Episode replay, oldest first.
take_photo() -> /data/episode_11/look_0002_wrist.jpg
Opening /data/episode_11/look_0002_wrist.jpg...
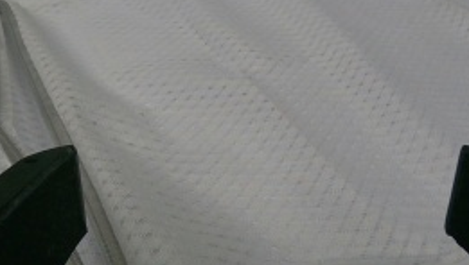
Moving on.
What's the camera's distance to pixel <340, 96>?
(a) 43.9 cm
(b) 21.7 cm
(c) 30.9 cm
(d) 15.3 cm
(b)
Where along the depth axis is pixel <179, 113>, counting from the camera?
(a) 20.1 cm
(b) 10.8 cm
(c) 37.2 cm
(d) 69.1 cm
(a)
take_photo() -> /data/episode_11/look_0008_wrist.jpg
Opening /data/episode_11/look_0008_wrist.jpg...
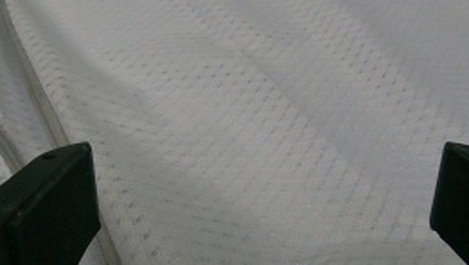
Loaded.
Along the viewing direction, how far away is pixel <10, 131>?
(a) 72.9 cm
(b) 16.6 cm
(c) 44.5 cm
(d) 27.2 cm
(b)
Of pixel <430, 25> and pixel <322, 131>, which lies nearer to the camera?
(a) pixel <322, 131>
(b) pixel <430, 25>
(a)
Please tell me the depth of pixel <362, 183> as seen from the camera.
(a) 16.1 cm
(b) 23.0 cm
(a)
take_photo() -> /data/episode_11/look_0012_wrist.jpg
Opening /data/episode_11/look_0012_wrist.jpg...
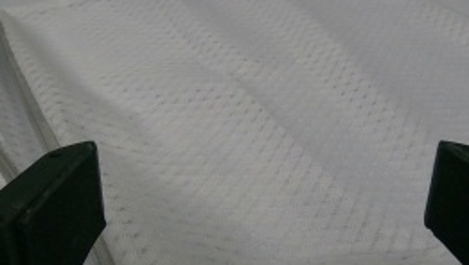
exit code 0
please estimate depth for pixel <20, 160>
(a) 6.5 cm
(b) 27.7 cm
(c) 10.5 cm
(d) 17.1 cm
(d)
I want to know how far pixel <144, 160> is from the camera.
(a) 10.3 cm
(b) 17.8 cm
(b)
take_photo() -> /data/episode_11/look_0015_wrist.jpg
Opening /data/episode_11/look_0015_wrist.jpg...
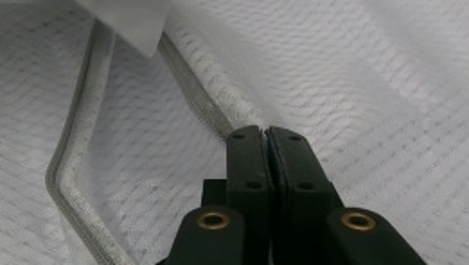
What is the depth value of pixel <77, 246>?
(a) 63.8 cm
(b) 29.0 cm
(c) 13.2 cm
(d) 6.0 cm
(c)
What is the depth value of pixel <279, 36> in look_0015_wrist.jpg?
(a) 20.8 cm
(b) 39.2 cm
(a)
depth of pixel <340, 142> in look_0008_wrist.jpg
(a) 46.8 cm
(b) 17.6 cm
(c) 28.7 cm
(b)
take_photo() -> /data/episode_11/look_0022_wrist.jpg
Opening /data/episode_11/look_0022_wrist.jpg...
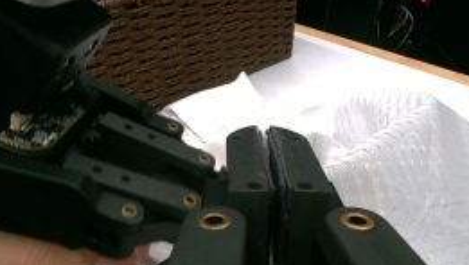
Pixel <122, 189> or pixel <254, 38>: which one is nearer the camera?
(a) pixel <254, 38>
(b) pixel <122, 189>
(b)
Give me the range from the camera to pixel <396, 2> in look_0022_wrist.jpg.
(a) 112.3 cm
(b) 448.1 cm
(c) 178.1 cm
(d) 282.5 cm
(c)
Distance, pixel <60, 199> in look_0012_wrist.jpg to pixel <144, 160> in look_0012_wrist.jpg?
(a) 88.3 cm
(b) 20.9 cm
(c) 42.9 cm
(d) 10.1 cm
(d)
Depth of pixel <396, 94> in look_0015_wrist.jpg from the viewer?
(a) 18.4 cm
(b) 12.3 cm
(a)
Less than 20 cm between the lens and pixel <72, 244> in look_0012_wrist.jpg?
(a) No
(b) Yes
(b)
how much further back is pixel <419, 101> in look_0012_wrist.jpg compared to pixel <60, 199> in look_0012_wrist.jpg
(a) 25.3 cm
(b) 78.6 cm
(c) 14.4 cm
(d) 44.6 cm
(c)
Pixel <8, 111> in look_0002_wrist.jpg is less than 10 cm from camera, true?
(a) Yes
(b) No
(b)
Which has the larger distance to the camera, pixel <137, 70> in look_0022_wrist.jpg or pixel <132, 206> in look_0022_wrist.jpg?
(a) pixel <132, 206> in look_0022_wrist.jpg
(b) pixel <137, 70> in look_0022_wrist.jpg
(b)
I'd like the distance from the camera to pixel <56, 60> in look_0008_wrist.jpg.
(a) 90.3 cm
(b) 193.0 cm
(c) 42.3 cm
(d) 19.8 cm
(d)
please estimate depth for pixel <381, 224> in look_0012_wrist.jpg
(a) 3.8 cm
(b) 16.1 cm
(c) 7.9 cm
(b)
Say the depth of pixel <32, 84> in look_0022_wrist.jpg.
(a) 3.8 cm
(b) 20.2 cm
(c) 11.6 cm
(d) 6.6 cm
(c)
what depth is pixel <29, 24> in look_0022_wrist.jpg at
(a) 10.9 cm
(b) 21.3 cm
(a)
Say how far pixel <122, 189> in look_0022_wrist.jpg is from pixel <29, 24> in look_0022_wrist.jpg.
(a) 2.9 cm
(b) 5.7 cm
(b)
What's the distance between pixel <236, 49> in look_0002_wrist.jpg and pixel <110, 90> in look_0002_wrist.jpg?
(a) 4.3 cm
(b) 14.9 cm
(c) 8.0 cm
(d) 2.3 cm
(c)
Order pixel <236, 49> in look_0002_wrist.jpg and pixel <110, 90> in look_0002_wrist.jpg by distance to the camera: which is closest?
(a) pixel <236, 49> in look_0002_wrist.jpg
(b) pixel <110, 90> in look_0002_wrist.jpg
(b)
